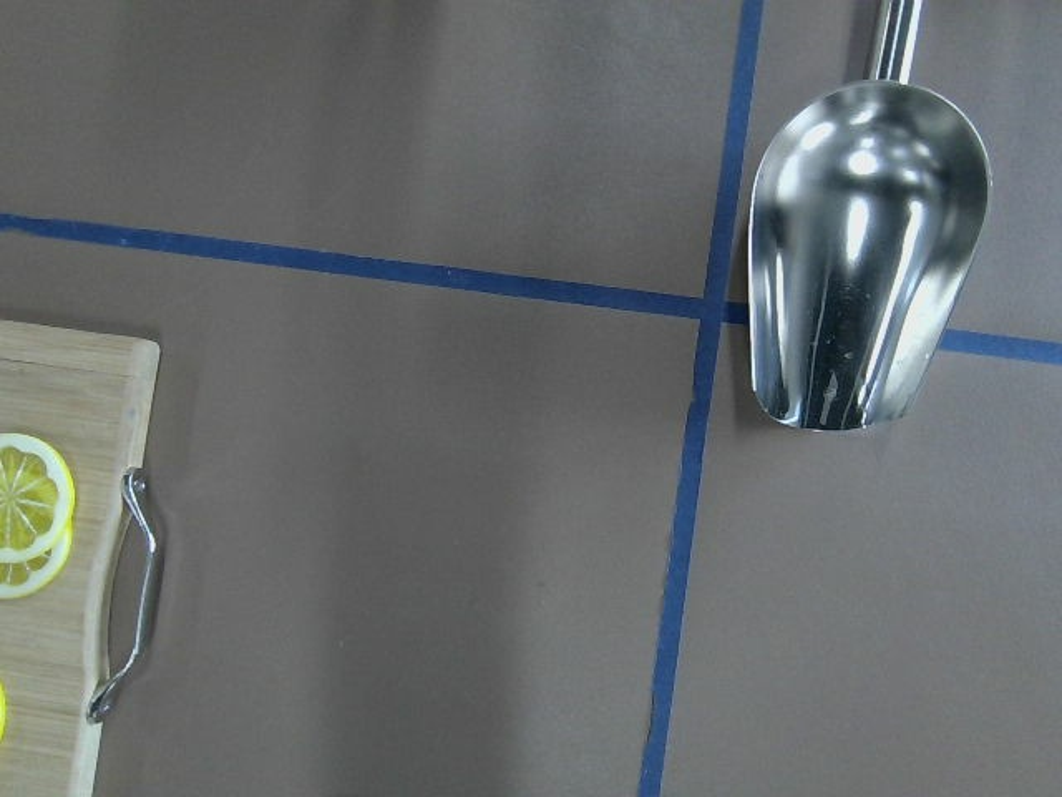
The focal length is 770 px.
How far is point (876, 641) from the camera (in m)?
0.34
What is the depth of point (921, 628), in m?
0.34
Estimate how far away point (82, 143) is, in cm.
37.2
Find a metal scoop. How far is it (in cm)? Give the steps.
Pixel: (872, 186)
Opposite edges: (755, 181), (973, 251)
Span in pixels = sqrt((973 - 755)^2 + (251 - 181)^2) = 229 px
Real span ≈ 9.4 cm
Depth = focal length * real span / span in pixels = 770 * 9.4 / 229 = 31.6 cm
